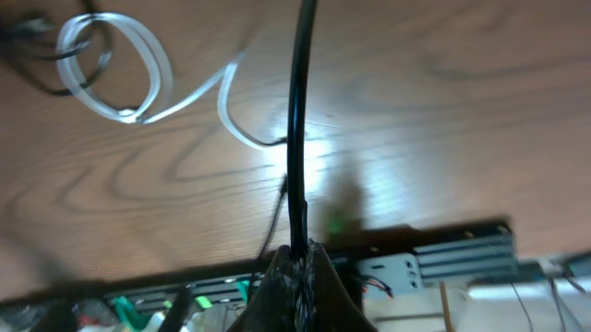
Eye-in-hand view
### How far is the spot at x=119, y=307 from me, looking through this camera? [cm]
49.2 centimetres.

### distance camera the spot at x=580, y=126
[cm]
26.9 centimetres.

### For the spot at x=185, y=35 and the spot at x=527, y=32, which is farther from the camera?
The spot at x=185, y=35.

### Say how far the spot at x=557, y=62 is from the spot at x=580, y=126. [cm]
6.9 centimetres.

